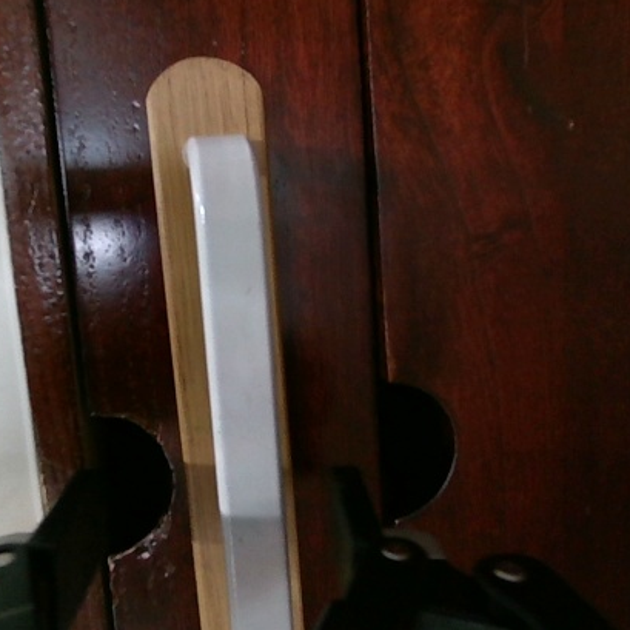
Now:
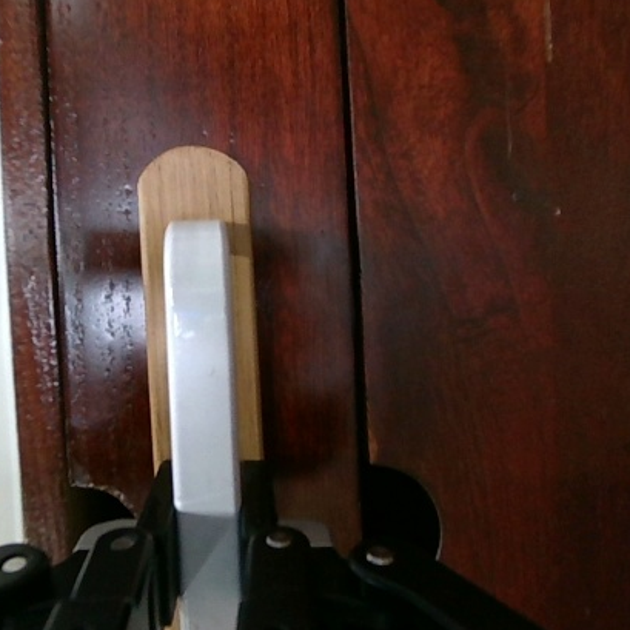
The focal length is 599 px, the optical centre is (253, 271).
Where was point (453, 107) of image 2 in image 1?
[471, 14]
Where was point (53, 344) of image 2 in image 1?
[58, 273]
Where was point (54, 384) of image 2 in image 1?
[63, 315]
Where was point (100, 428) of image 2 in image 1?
[118, 357]
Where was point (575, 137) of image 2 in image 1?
[589, 47]
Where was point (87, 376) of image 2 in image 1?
[101, 304]
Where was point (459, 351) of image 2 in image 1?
[474, 267]
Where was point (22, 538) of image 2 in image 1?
[35, 475]
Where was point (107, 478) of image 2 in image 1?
[127, 406]
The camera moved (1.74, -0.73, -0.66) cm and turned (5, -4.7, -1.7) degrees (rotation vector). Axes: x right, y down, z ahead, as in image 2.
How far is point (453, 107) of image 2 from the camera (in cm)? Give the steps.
Same point in image 1: (471, 14)
Lens distortion: small
With the camera's turn undone = (471, 14) rotated by (-5, 4.7, 1.7) degrees = (527, 74)
Disparity in x = 527 − 453 = 74 px
Pixels from centre = 527 − 253 = 274 px
Depth = (focal length × move right − pixels from centre × move ahead) ÷ disparity = (599 × 1.74 − 274 × (-0.66)) ÷ 74 = (1042.26 − (-180.84)) ÷ 74 = 1223.1 ÷ 74 = 16.5 cm
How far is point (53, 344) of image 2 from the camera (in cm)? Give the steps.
Same point in image 1: (58, 273)
Lens distortion: small
With the camera's turn undone = (58, 273) rotated by (-5, 4.7, 1.7) degrees = (110, 320)
Disparity in x = 110 − 53 = 57 px
Pixels from centre = 110 − 253 = -143 px
Depth = (focal length × move right − pixels from centre × move ahead) ÷ disparity = (599 × 1.74 − (-143) × (-0.66)) ÷ 57 = (1042.26 − 94.38) ÷ 57 = 947.88 ÷ 57 = 16.6 cm
